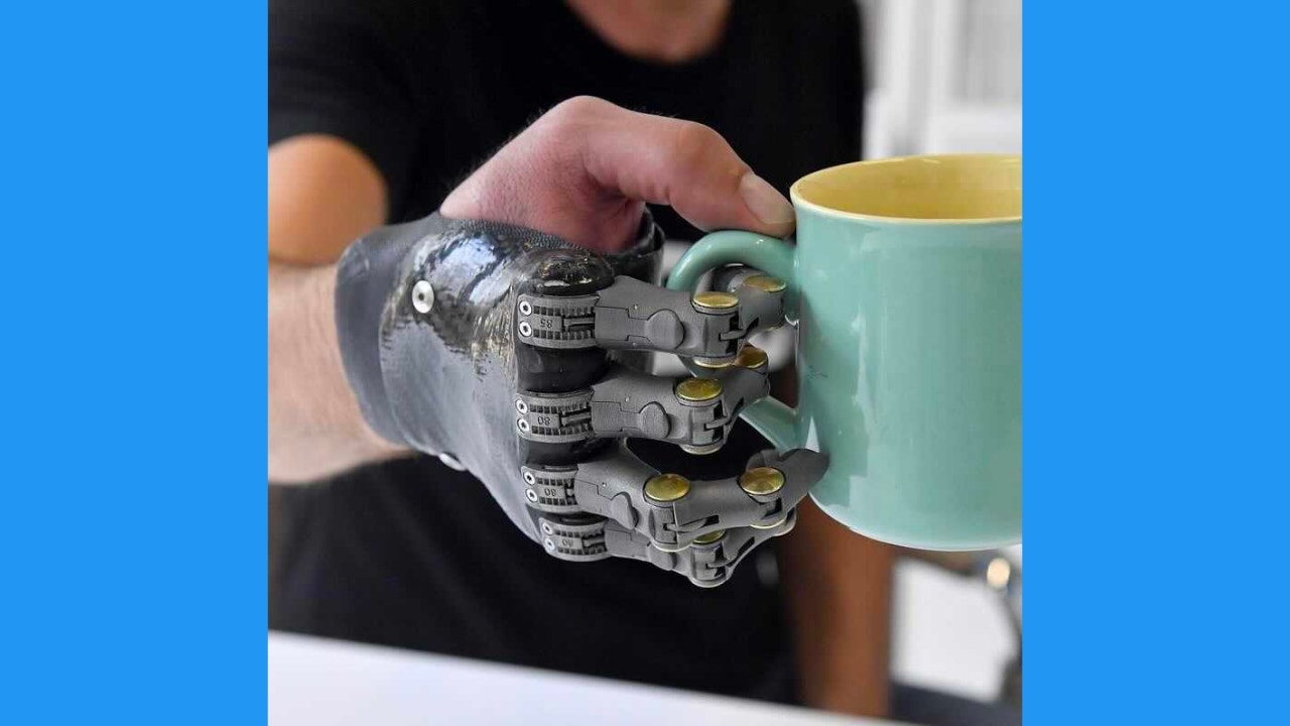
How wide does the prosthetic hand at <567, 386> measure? around 9.2 cm
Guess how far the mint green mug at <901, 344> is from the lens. around 55.6 cm
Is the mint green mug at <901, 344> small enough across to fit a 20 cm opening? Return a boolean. true
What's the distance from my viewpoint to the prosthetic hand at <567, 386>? around 58.2 cm
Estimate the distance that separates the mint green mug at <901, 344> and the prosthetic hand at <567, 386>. around 9.5 cm
